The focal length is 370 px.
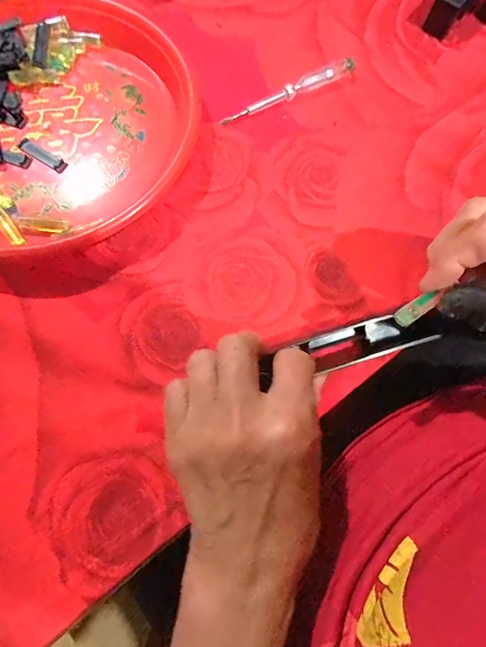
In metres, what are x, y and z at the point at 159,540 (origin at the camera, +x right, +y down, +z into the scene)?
(-0.051, 0.132, 0.224)

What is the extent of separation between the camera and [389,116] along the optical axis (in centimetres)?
32.9

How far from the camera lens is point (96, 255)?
0.911 ft

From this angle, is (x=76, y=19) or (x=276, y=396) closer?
(x=276, y=396)

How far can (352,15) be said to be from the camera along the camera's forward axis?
1.182 ft

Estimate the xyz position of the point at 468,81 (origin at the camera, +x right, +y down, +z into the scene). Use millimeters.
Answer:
(210, -225, 343)

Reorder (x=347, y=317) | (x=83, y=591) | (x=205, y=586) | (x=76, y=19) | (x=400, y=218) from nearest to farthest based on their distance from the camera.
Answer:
(x=205, y=586) < (x=83, y=591) < (x=347, y=317) < (x=400, y=218) < (x=76, y=19)

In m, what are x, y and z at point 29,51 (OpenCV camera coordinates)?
(-0.186, -0.238, 0.322)

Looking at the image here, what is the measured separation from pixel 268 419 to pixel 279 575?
0.072m

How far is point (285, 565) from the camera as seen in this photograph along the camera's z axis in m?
0.171

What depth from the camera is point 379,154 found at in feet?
1.044

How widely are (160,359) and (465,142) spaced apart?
1.022 ft

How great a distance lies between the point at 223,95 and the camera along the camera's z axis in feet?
1.080

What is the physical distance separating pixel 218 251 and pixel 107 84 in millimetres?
191

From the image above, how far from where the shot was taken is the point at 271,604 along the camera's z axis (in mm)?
169

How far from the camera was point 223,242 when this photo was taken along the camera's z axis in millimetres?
286

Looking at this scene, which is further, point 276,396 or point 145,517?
point 145,517

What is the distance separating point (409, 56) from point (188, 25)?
0.699 feet

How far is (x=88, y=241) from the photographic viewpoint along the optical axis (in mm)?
279

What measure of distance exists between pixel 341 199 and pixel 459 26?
0.240 m

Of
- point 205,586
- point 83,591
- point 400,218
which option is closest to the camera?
point 205,586

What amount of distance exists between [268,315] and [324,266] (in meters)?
0.061

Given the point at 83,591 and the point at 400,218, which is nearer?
the point at 83,591
